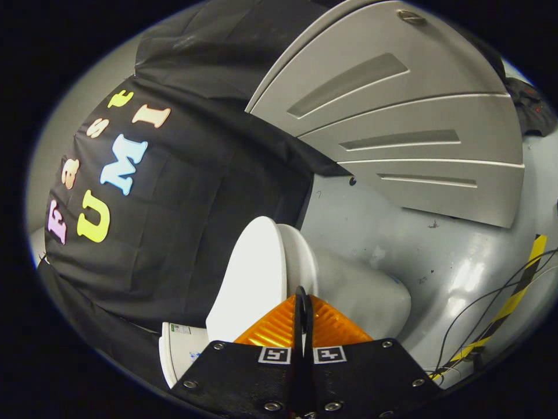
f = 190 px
> Depth estimate for the shiny grey floor located at (x=452, y=256), please. (in cm)
33 cm
> Where in the image can you see the black cloth wall?
(x=190, y=209)
